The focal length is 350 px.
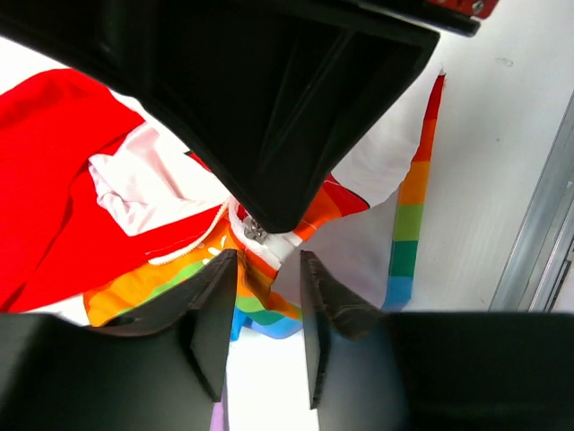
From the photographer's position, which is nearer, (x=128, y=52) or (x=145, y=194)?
(x=128, y=52)

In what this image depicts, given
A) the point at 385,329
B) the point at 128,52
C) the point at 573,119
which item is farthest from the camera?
the point at 573,119

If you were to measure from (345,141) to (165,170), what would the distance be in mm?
310

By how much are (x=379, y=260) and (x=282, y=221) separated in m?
0.221

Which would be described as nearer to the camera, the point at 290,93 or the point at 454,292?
the point at 290,93

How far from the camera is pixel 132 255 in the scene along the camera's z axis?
36.2 cm

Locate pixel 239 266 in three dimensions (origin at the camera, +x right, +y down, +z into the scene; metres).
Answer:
(-0.017, 0.019, 0.145)

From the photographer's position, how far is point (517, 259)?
11.61 inches

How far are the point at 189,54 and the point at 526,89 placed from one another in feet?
1.078

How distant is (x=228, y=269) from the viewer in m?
0.119

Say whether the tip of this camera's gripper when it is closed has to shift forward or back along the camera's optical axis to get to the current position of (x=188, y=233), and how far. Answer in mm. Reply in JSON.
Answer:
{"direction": "forward", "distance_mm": 200}

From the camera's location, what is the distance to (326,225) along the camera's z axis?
1.100ft

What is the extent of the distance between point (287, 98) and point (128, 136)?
1.099 feet

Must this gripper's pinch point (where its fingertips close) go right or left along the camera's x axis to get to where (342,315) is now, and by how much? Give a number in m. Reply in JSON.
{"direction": "right", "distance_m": 0.019}

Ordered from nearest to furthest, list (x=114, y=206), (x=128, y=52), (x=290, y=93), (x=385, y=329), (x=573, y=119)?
(x=385, y=329)
(x=128, y=52)
(x=290, y=93)
(x=573, y=119)
(x=114, y=206)

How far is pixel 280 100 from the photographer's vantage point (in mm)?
89

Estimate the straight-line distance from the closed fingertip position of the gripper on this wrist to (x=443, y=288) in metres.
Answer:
0.223

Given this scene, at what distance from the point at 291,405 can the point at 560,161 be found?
32.3 centimetres

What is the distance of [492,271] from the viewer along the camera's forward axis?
299 millimetres

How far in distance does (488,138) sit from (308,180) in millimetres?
260

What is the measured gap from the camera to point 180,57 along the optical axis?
0.237ft

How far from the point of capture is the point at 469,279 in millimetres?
304

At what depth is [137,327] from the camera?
0.226 ft

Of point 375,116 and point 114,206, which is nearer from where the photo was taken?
point 375,116

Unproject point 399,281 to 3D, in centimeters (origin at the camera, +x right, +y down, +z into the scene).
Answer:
(10.7, 5.6, 31.5)

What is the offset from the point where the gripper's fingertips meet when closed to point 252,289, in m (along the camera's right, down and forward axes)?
(-0.007, 0.014, 0.003)

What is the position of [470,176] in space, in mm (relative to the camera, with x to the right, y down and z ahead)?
(166, -37, 306)
